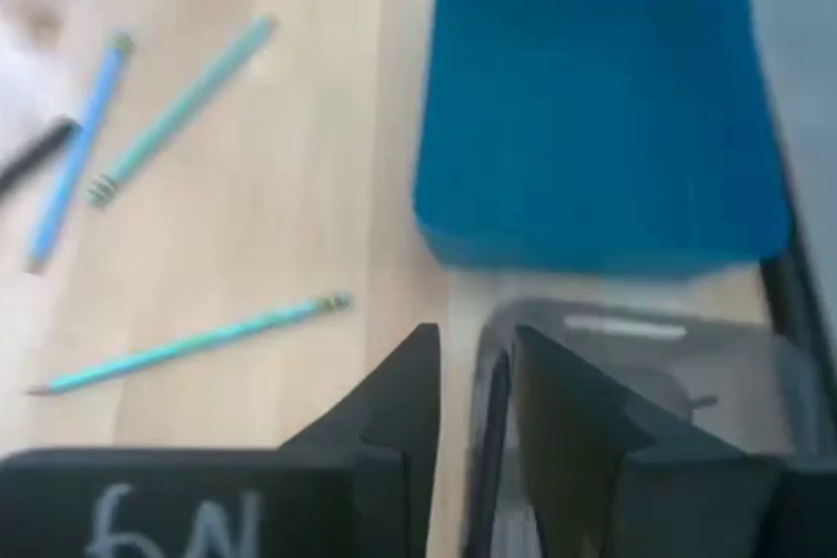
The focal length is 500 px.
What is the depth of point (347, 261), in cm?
30.4
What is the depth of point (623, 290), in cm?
29.7
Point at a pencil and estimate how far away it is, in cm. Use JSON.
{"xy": [210, 340], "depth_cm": 28.8}
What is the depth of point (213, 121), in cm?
33.5
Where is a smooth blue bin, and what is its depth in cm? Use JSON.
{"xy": [599, 157], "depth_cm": 32.6}
